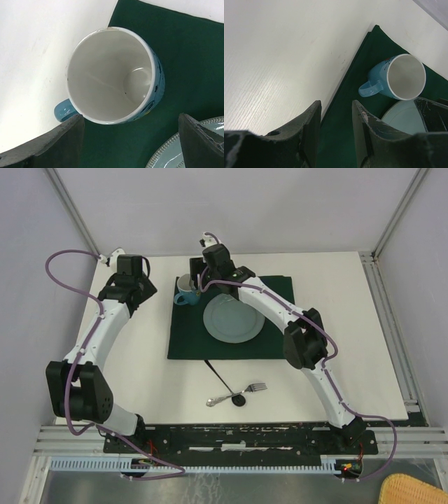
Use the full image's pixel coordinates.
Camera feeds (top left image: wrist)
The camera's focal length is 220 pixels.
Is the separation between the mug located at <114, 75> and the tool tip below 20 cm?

Yep

